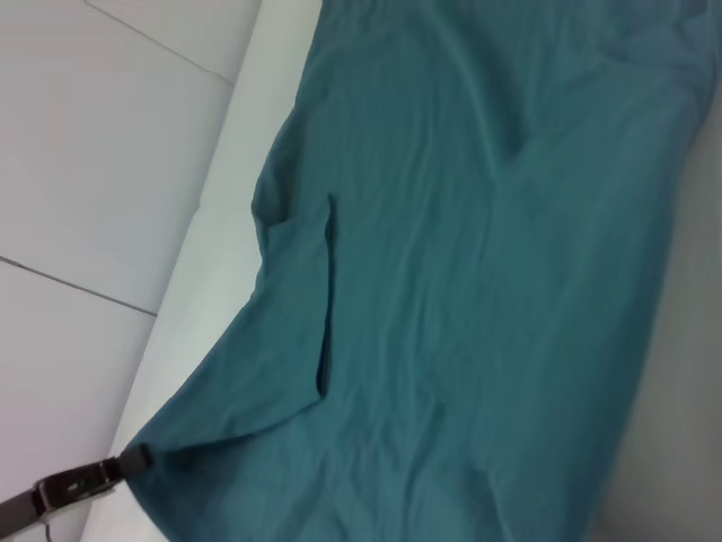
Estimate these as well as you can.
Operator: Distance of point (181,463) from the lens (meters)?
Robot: It's roughly 0.551 meters from the lens.
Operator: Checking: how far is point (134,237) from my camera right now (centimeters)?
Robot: The depth is 95.5 centimeters.
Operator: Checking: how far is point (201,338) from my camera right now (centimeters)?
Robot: Close to 73.7 centimeters.
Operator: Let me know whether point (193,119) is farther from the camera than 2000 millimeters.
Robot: no
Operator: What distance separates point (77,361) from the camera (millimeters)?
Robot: It's roughly 890 millimeters from the lens.
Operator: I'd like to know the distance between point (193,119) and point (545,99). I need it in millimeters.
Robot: 768 millimeters or so.
